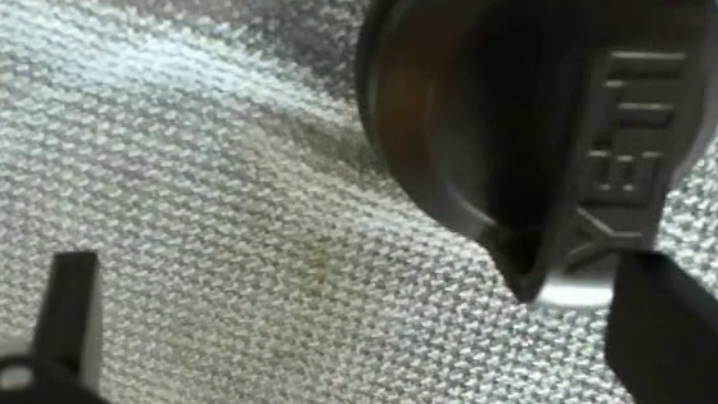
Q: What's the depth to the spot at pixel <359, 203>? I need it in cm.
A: It's about 27.0cm away.
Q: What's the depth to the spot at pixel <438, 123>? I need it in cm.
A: It's about 20.8cm away.
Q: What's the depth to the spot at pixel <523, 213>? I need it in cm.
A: It's about 20.3cm away.
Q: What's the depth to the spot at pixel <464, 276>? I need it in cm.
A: It's about 28.4cm away.
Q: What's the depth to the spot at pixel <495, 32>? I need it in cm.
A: It's about 19.7cm away.
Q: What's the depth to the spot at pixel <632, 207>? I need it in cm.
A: It's about 18.5cm away.
